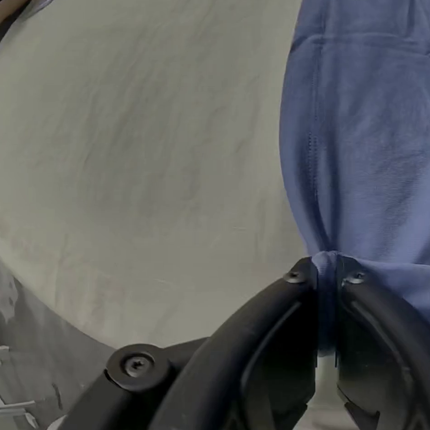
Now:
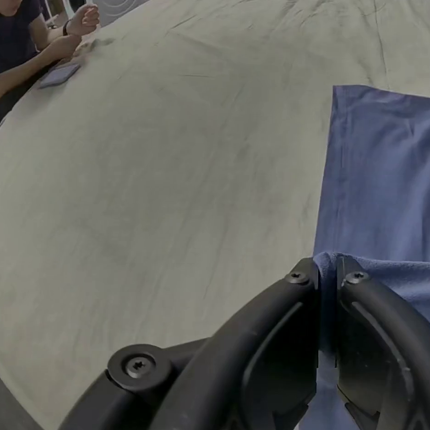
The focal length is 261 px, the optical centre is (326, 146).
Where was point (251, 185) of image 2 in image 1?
out of view
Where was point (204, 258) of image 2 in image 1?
[205, 5]
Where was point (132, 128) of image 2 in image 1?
out of view
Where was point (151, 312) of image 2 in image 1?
[145, 58]
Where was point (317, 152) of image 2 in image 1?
out of view
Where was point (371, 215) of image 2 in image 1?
out of view
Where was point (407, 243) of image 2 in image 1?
out of view
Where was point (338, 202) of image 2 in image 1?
out of view
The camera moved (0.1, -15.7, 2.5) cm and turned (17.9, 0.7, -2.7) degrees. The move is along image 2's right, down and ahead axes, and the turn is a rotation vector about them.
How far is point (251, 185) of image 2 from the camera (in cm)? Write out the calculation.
Same point in image 1: out of view, so can't triangulate
Depth by eye: about 24.3 cm
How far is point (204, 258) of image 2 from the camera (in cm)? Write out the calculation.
Same point in image 1: (205, 5)
Lens distortion: too large to triangulate
Depth by eye: about 19.1 cm
